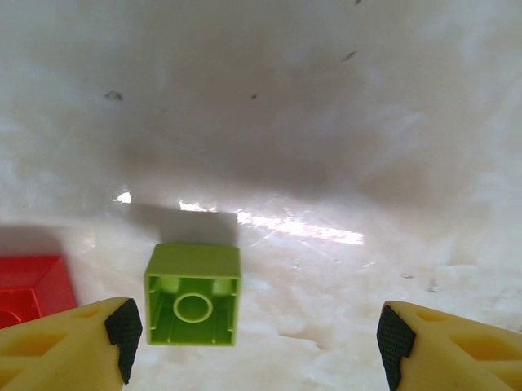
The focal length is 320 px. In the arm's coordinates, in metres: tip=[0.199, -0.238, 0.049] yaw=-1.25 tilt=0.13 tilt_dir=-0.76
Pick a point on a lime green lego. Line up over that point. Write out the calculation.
Lime green lego: pixel (192, 280)
Where the gripper would land: (247, 247)
Offset right in the picture ≈ -0.020 m
Offset up in the picture ≈ -0.001 m
Picture right, in the arm's axes = (cos(yaw), sin(yaw)) = (cos(-1.25), sin(-1.25)) = (0.315, -0.949)
Picture up, in the arm's axes = (-sin(yaw), cos(yaw)) = (0.949, 0.315)
Move = offset right × picture right + offset up × picture up = -0.020 × (0.315, -0.949) + (-0.001) × (0.949, 0.315) = (-0.007, 0.019) m
Goal = tip + move = (0.199, -0.238) + (-0.007, 0.019) = (0.192, -0.219) m
Distance to move = √((-0.007)² + 0.019²) = 0.02025 m
Lined up before the move (within 0.02 m)? 0.02025 ≥ 0.02, so no
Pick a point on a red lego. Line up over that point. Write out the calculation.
Red lego: pixel (35, 284)
Where the gripper would land: (247, 247)
Offset right in the picture ≈ -0.073 m
Offset up in the picture ≈ -0.001 m
Picture right, in the arm's axes = (cos(yaw), sin(yaw)) = (cos(-1.25), sin(-1.25)) = (0.315, -0.949)
Picture up, in the arm's axes = (-sin(yaw), cos(yaw)) = (0.949, 0.315)
Move = offset right × picture right + offset up × picture up = -0.073 × (0.315, -0.949) + (-0.001) × (0.949, 0.315) = (-0.024, 0.069) m
Goal = tip + move = (0.199, -0.238) + (-0.024, 0.069) = (0.175, -0.169) m
Distance to move = √((-0.024)² + 0.069²) = 0.073 m
Lined up before the move (within 0.02 m)? 0.073 ≥ 0.02, so no
